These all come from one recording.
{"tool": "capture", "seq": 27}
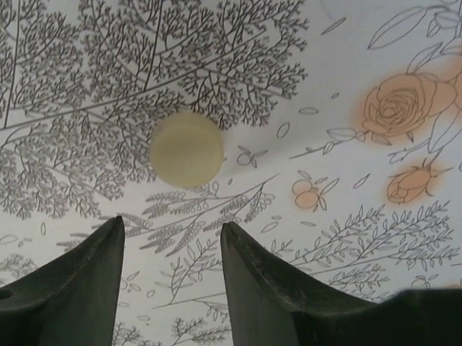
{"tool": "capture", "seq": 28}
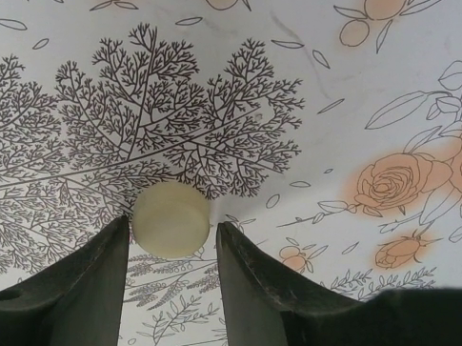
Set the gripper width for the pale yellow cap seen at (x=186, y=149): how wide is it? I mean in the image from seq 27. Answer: Roughly 2.9 centimetres
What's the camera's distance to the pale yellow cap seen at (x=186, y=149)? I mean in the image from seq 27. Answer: Roughly 14.7 centimetres
